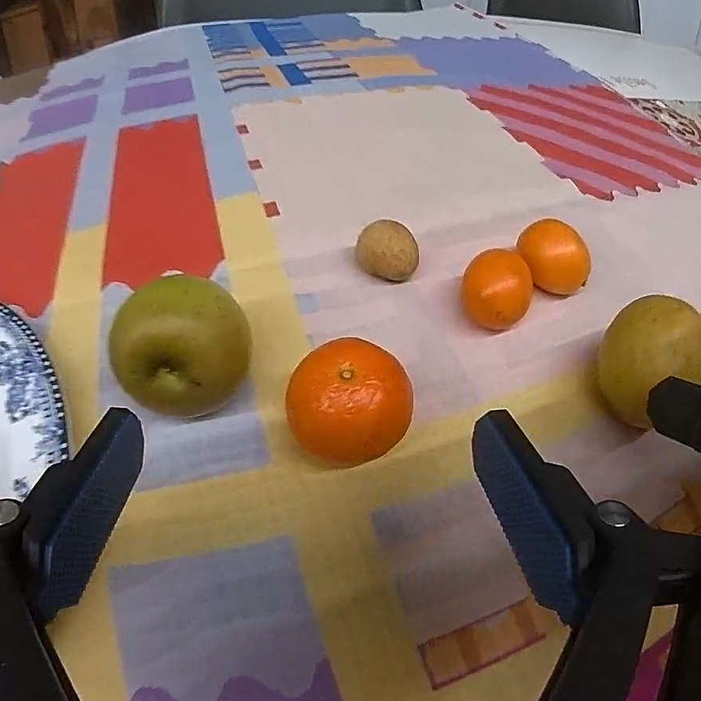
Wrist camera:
(1) Which border of the frame, right or left, lies nearest the green apple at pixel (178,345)?
Solution: Left
(2) If the green apple swapped spots with whatever lies at the centre of the frame, would the green apple head right or left?
Solution: Right
